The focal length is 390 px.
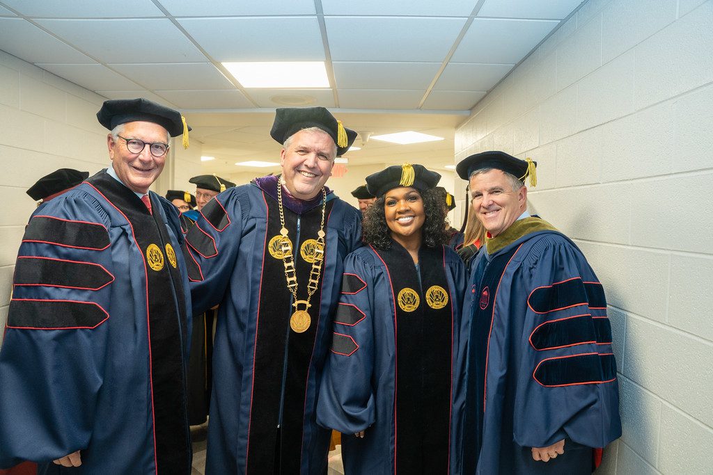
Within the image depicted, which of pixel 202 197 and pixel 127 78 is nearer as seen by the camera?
pixel 127 78

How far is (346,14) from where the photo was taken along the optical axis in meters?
2.08

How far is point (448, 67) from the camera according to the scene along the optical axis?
280 centimetres

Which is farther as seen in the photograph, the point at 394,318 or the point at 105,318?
the point at 394,318

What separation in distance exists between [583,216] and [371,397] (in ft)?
4.12

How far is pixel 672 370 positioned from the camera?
1266mm

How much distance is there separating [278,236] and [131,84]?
8.49ft

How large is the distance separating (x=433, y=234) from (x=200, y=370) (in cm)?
209

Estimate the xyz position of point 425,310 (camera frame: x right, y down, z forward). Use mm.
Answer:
(292, 311, 1671)

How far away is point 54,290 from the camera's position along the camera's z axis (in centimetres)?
117

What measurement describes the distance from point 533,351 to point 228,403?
116 cm

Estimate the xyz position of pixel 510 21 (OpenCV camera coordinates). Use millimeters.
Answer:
(819, -1151, 2092)

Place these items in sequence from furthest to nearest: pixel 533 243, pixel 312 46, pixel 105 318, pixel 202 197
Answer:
pixel 202 197 > pixel 312 46 > pixel 533 243 > pixel 105 318

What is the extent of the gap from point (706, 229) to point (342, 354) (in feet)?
4.12

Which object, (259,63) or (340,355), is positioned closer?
(340,355)

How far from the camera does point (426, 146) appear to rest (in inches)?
253

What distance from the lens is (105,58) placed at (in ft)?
8.91

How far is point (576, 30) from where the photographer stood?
1925 millimetres

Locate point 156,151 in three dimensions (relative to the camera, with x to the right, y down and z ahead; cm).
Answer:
(-73, -31, 143)

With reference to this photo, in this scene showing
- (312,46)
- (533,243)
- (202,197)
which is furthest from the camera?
(202,197)

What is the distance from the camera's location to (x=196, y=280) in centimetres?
155

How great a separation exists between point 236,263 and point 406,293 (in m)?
0.72

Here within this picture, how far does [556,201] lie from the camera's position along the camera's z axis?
2086 mm
